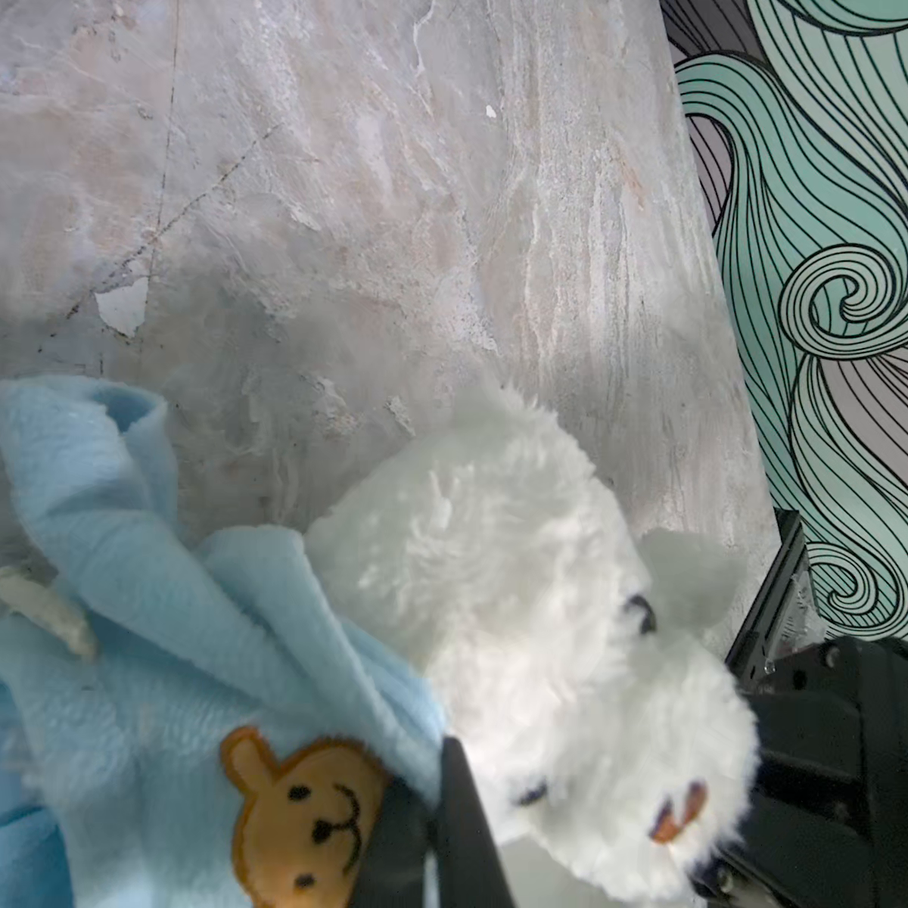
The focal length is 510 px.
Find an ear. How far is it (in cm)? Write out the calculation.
Location: (247, 758)
Opposite edges: (230, 734), (267, 789)
Size in the image = √((267 − 230)² + (789 − 734)²) = 66 px
True size ≈ 1.0 cm
Distance = focal length × true size ÷ size in the image = 510 × 1.0 ÷ 66 = 7.7 cm
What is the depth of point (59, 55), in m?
0.168
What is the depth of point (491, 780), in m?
0.101
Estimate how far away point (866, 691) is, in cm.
14.0
